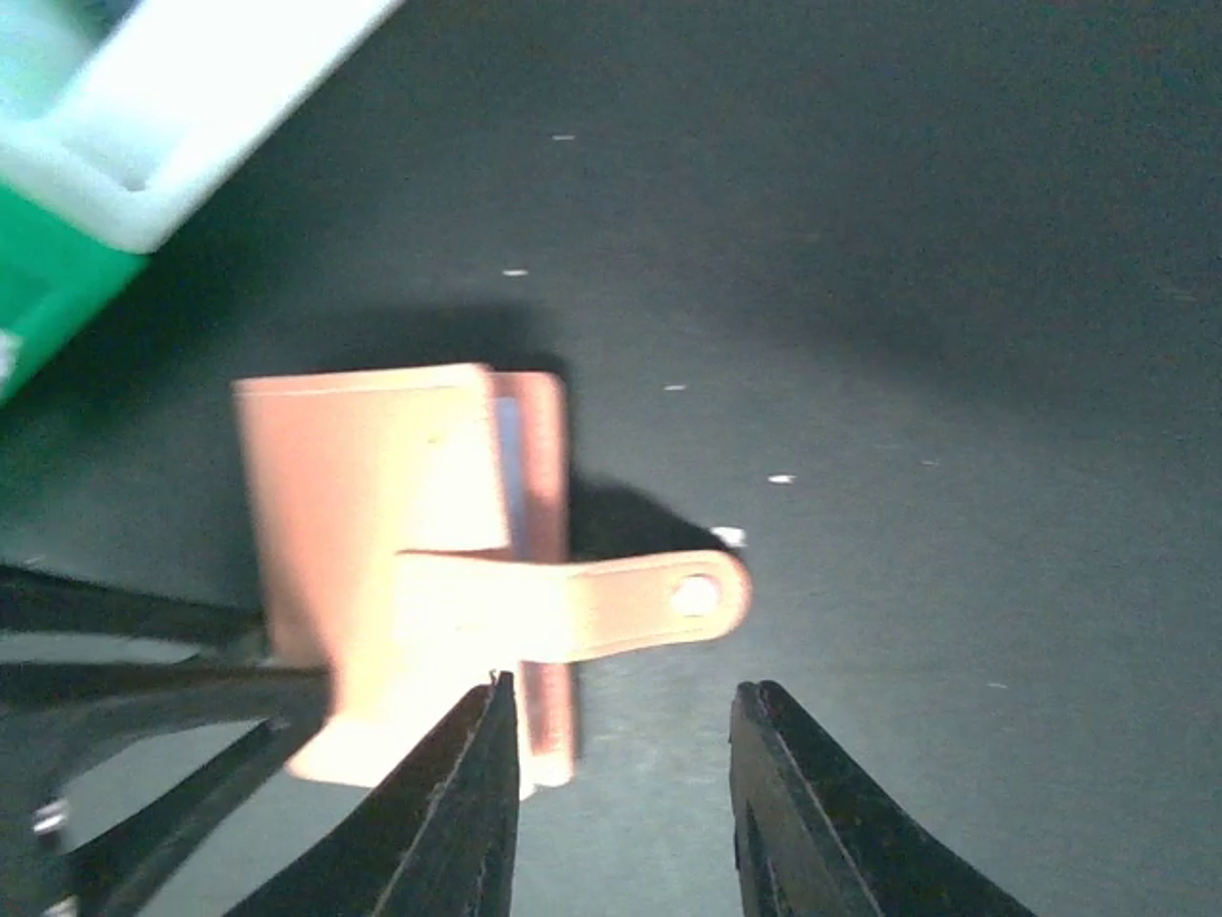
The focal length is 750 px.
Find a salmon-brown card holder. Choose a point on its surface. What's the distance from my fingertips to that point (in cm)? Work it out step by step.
Where the fingertips would meet: at (625, 721), depth ≈ 9.6 cm
Salmon-brown card holder: at (409, 488), depth ≈ 16.6 cm
Forward = object depth − fingertip depth = 16.6 − 9.6 = 7.0 cm
Right of the fingertips ≈ -4.6 cm
Down from the fingertips ≈ -2.7 cm
Straight-line distance = √(forward² + right² + down²) = √(7.0² + (-4.6)² + (-2.7)²) = 8.8 cm
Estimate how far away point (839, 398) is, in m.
0.16
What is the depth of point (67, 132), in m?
0.15
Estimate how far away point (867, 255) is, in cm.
15.8
